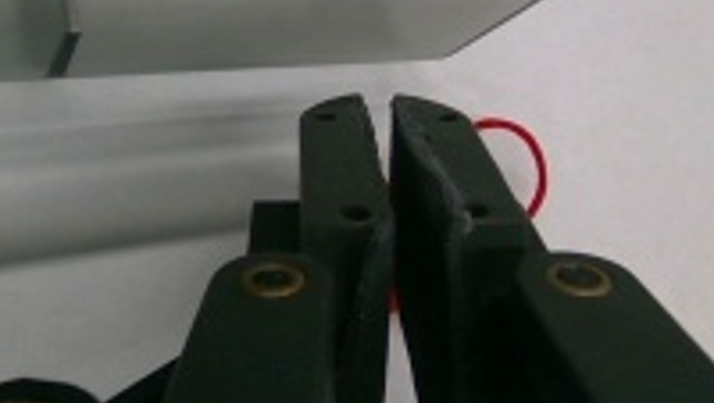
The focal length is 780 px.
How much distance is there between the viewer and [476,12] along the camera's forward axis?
0.10 m

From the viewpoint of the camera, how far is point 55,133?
10.4cm

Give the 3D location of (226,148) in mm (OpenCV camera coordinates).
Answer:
(-20, -8, 116)

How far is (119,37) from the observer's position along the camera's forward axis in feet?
0.28

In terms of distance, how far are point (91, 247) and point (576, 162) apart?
90mm

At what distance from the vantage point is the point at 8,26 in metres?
0.08

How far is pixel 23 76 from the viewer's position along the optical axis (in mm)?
92

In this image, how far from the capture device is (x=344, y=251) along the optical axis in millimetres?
80

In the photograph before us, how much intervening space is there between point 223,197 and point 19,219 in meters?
0.03

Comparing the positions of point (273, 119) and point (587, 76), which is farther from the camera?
point (587, 76)

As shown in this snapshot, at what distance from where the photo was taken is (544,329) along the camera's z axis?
6.8 cm

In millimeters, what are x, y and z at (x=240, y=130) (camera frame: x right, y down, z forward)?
(-18, -11, 118)

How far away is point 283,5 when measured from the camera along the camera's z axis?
0.282ft

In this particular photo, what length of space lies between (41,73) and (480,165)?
0.05m

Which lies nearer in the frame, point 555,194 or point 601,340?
point 601,340

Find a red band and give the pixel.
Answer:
[515, 162]
